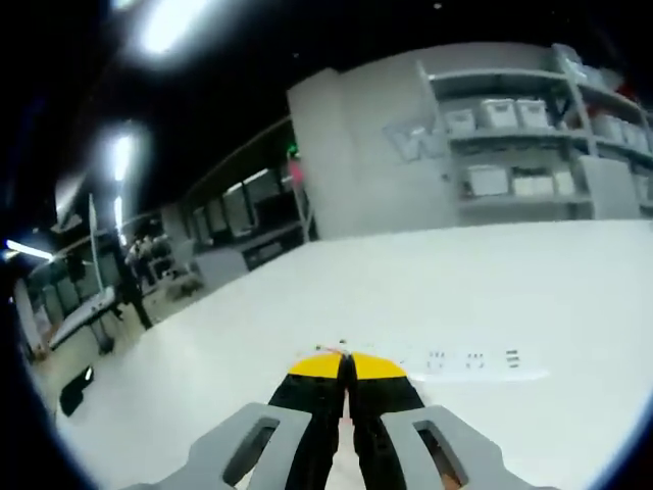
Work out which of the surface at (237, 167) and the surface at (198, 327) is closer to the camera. Should be the surface at (198, 327).
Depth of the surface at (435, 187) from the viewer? Looks like 2075mm.
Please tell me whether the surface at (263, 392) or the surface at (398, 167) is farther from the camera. The more distant is the surface at (398, 167).
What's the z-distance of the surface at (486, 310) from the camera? 239mm from the camera.
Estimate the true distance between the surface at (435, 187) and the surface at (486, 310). Close to 2157mm.
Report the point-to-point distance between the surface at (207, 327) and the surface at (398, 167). roughly 2299mm
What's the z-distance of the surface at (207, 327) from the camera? That's 379mm.
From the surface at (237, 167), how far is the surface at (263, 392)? Straight line: 3979mm.
